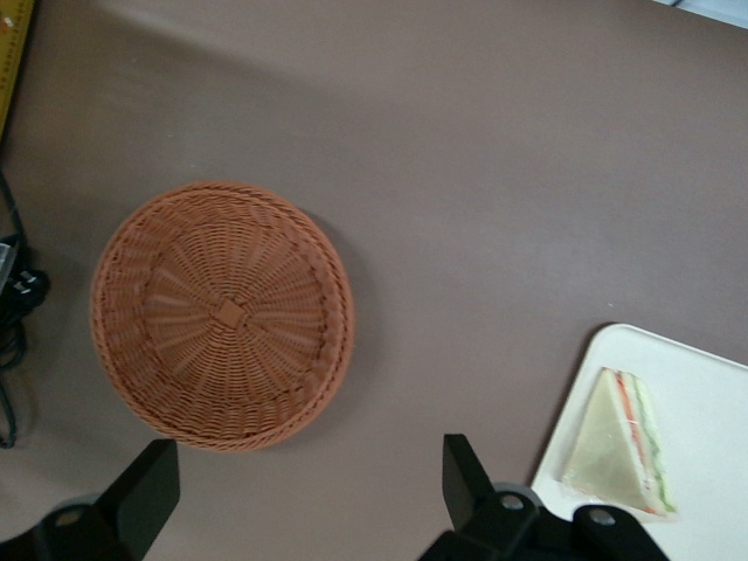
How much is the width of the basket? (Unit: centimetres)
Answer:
29.1 cm
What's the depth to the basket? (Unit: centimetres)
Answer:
52.7 cm
